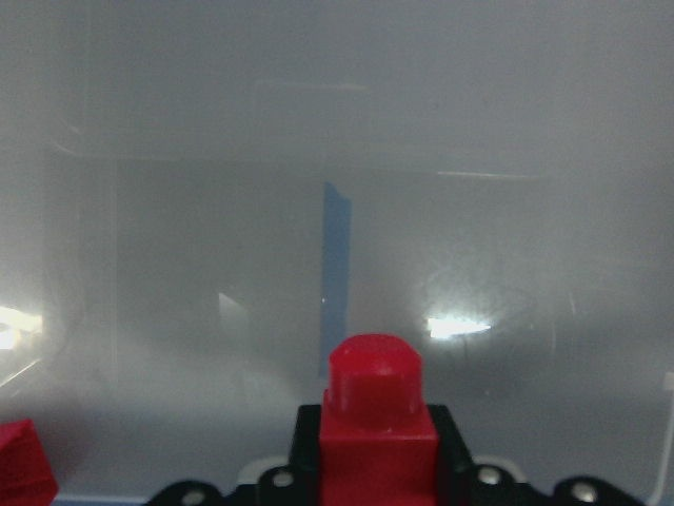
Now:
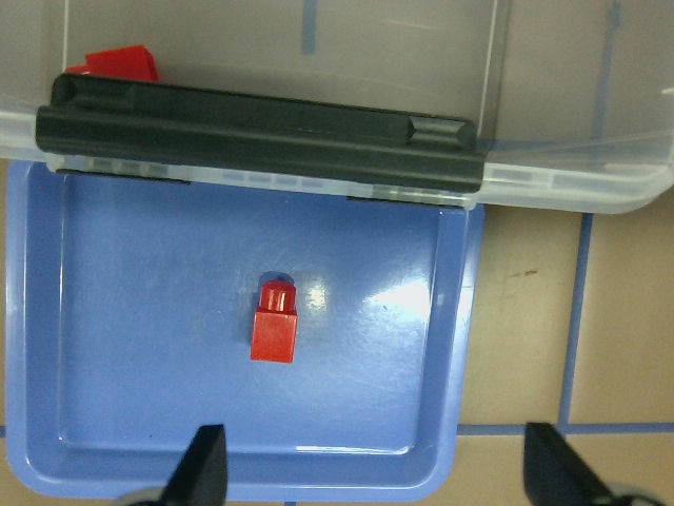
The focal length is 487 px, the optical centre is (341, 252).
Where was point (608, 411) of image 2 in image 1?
out of view
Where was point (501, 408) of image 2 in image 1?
out of view
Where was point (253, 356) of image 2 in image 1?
out of view
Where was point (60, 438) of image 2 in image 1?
out of view
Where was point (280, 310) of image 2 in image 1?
out of view
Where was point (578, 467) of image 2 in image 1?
on the gripper
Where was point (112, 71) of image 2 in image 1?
out of view
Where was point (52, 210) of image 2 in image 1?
out of view
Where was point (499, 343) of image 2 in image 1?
out of view
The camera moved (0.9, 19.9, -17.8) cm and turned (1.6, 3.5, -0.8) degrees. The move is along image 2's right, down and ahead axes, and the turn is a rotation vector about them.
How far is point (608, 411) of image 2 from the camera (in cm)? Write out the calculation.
Match in image 1: out of view, so can't triangulate
Depth ≈ 43.2 cm
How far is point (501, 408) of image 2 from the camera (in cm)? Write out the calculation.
Match in image 1: out of view, so can't triangulate
Depth ≈ 41.7 cm
